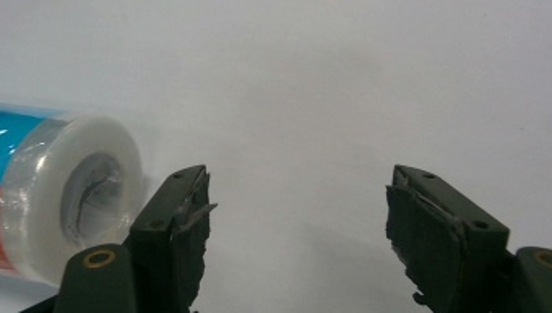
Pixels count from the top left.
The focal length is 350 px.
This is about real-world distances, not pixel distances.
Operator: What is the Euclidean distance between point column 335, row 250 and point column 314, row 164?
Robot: ~4.0 cm
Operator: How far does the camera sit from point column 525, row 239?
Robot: ~14.4 cm
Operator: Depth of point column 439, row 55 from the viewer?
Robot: ~18.3 cm
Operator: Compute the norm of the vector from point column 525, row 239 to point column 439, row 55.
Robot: ~9.6 cm
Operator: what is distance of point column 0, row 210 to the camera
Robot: ~9.5 cm
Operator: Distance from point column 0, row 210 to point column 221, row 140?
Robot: ~9.5 cm
